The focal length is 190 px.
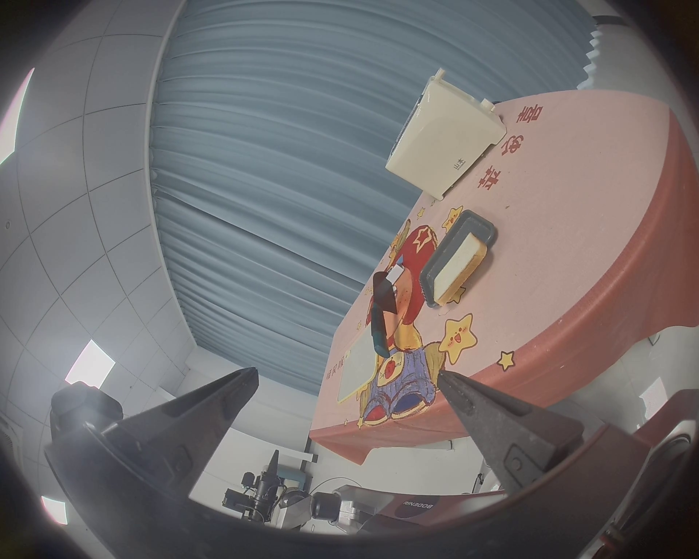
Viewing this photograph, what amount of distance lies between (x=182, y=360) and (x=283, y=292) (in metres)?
3.058

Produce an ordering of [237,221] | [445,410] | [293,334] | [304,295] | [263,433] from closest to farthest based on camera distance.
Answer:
[445,410], [237,221], [304,295], [293,334], [263,433]

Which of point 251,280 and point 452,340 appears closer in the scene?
point 452,340

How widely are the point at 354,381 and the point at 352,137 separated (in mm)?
1080

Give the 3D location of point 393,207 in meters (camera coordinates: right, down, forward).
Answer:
(0.254, -0.421, 1.050)

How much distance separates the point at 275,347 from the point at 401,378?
7.774ft

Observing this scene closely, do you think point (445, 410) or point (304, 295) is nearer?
point (445, 410)

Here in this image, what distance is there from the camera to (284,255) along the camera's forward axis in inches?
53.60

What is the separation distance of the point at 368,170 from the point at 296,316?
1447 mm

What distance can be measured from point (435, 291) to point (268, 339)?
2373 millimetres

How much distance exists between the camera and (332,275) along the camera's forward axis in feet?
4.625

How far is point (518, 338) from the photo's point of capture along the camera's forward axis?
0.136 meters

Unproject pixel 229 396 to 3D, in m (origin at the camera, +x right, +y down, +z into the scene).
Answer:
(-0.054, 0.053, 0.068)

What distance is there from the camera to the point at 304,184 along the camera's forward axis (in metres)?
1.031

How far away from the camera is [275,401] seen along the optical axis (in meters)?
2.996

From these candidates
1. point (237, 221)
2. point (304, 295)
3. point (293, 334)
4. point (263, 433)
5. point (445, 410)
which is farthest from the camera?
point (263, 433)

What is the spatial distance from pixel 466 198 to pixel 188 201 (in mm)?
1836

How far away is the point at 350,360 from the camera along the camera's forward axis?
57.1 centimetres

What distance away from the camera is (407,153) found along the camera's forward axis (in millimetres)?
331

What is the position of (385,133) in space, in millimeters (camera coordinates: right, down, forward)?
(183, -750, 814)

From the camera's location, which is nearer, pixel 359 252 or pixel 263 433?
pixel 359 252

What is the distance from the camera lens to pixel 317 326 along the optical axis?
1.862m

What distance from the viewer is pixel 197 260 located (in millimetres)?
1591
